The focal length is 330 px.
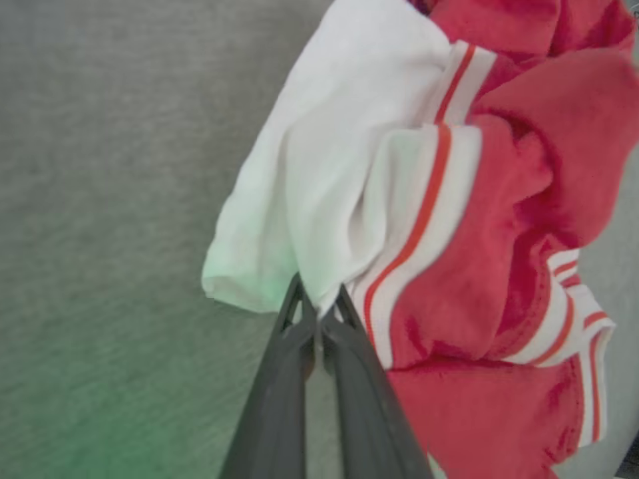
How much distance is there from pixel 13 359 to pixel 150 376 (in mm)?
41

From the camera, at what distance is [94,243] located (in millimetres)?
113

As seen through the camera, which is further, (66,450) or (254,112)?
(254,112)

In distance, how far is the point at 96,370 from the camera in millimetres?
109

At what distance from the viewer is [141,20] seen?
133 millimetres

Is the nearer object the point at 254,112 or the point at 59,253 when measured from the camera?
the point at 59,253

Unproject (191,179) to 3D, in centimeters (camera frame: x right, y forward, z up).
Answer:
(-5.1, 13.0, 2.4)

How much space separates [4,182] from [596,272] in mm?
371

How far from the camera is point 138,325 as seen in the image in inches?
4.54

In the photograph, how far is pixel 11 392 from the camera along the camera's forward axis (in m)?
0.10

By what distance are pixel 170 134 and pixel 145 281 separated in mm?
59

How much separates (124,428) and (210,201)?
8.5cm

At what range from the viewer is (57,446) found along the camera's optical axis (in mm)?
102

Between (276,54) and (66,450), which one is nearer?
(66,450)

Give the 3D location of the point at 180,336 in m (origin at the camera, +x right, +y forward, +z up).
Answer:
(-0.051, 0.120, -0.036)

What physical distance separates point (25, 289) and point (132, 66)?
0.303ft

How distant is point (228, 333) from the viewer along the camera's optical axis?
0.417 ft

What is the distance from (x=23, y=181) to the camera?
0.352 ft

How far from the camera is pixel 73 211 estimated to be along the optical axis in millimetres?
112

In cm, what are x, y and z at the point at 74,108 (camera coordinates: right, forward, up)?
(-9.1, 11.8, 4.9)

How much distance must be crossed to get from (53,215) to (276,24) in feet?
0.43
